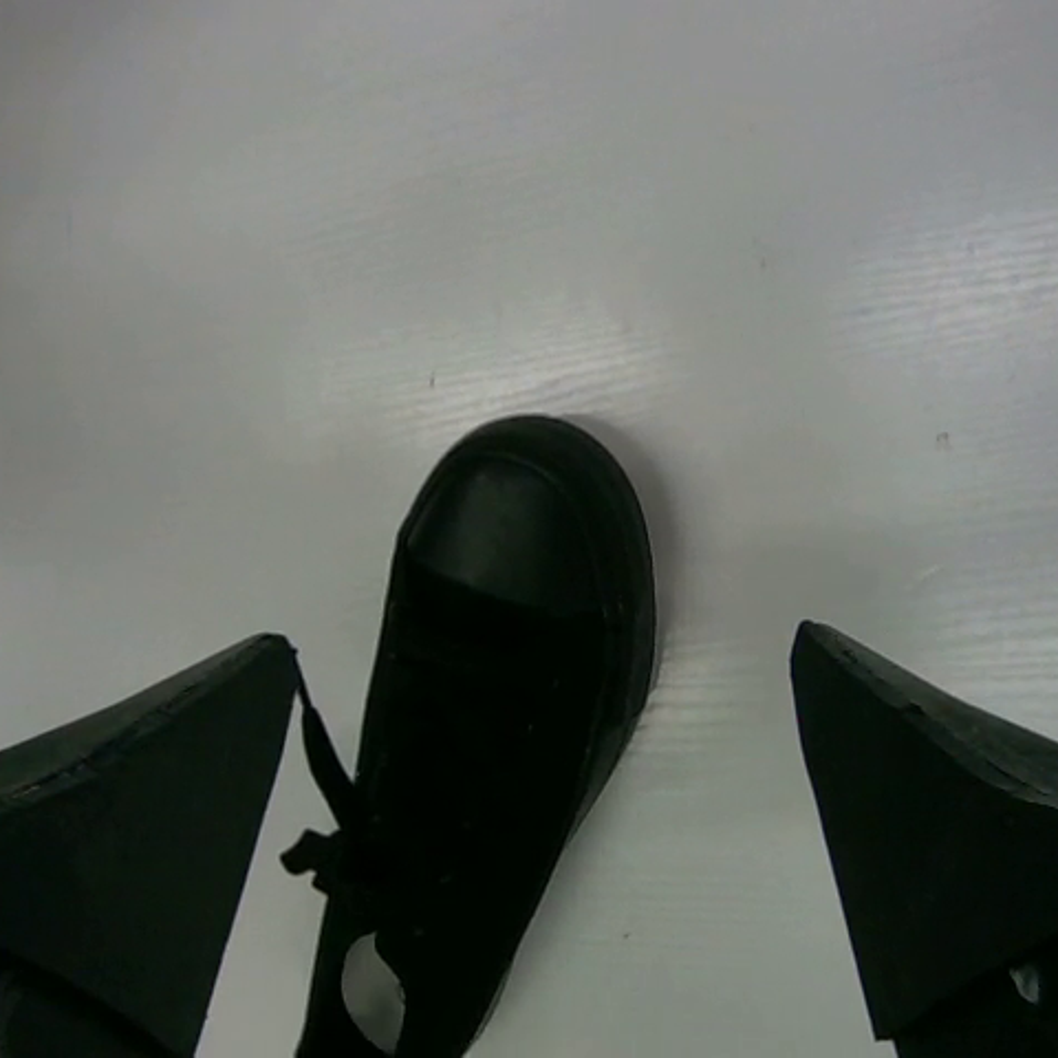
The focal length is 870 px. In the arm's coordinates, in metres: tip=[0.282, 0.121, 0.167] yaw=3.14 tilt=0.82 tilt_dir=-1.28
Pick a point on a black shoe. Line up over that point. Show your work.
Black shoe: at (514, 662)
Spot straight below the gripper: (687, 552)
Gap right in the picture ≈ -0.043 m
Gap up in the picture ≈ -0.029 m
Picture right, in the arm's axes = (cos(yaw), sin(yaw)) = (cos(3.14), sin(3.14)) = (-1.000, 0.002)
Picture up, in the arm's axes = (-sin(yaw), cos(yaw)) = (-0.002, -1.000)
Move = gap right × picture right + gap up × picture up = -0.043 × (-1.000, 0.002) + (-0.029) × (-0.002, -1.000) = (0.043, 0.029) m
Goal = tip + move = (0.282, 0.121) + (0.043, 0.029) = (0.325, 0.150) m
Length of the move = √(0.043² + 0.029²) = 0.052 m
Already lined up (within 0.02 m)? 0.052 ≥ 0.02, so no
